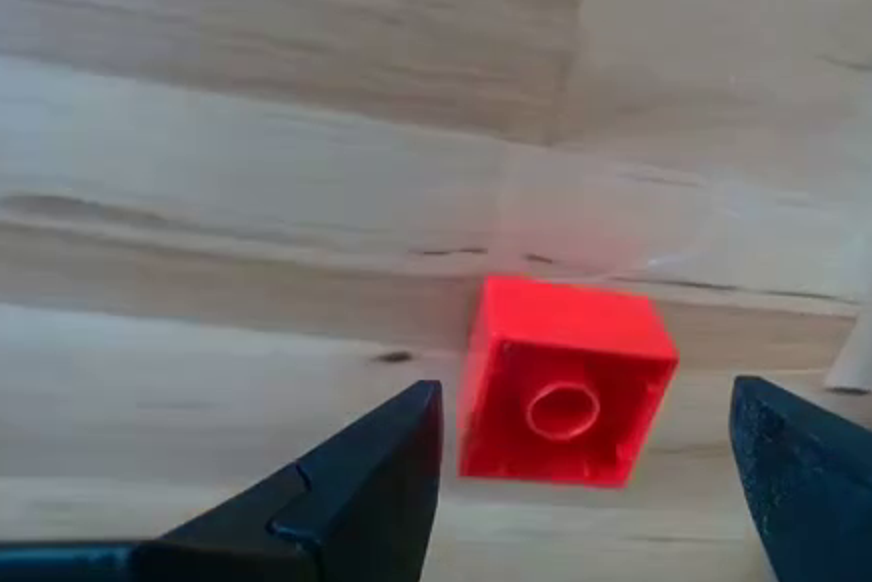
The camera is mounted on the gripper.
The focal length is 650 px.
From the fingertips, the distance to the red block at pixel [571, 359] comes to 9 millimetres.
